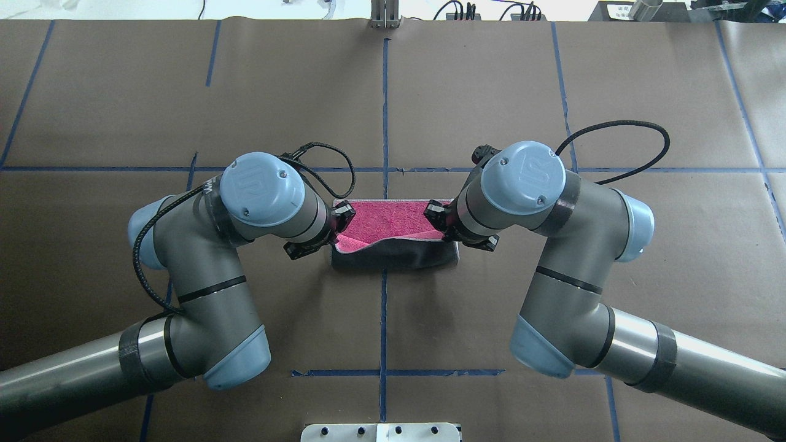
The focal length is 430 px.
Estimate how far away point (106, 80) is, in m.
0.97
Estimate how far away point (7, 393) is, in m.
0.44
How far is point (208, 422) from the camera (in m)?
0.72
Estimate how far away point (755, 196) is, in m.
0.89
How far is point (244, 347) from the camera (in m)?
0.46
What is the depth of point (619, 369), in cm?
46.3
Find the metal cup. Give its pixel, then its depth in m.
(642, 10), 1.079 m
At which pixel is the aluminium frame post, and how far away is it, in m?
(384, 13), 0.992 m
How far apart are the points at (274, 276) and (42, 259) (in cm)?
44.8
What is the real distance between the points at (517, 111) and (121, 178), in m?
0.85
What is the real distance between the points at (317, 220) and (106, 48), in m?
0.83
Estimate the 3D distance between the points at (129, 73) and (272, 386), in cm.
77.0
